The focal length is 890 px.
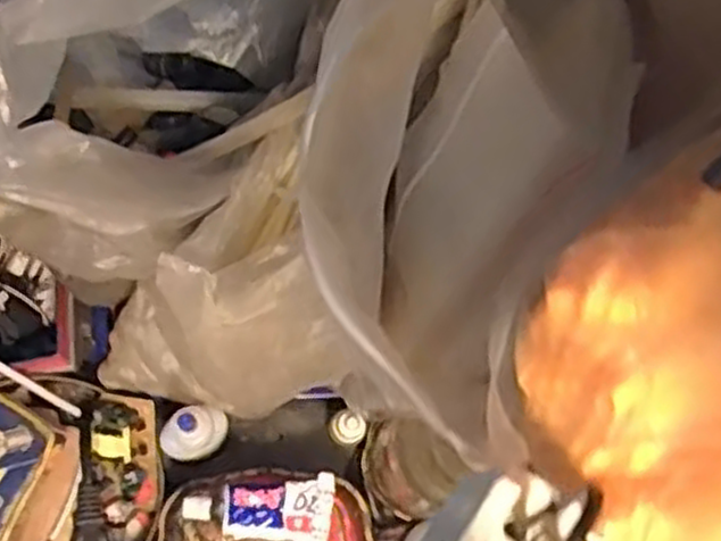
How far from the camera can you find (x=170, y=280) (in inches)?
12.73

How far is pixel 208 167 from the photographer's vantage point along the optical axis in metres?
0.384

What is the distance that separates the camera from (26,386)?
480 millimetres

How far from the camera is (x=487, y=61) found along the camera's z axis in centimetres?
30.8

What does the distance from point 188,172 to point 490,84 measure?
5.56 inches

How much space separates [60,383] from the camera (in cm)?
49.0

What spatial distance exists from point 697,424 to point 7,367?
0.374 meters

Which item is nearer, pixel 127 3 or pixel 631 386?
pixel 631 386

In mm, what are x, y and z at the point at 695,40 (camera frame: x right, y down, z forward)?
(101, -69, 284)

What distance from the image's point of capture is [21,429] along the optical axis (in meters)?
0.464

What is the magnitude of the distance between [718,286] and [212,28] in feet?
0.866

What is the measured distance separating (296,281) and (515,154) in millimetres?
89

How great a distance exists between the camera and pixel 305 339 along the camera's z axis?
36.8cm

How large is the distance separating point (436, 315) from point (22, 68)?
0.186m

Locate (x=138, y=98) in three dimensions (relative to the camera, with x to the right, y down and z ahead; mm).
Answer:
(-104, -80, 413)

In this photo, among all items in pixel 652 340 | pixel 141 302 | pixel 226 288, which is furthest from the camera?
pixel 141 302

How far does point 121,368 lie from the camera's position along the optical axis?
1.544 feet

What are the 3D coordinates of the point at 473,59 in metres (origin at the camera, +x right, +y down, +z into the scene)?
(0.038, -0.072, 0.316)

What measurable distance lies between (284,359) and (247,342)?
32mm

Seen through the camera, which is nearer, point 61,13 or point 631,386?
point 631,386

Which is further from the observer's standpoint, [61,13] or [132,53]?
[132,53]

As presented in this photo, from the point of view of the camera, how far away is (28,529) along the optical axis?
1.511ft

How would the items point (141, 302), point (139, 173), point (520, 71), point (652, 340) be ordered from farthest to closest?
point (141, 302) > point (139, 173) > point (520, 71) > point (652, 340)
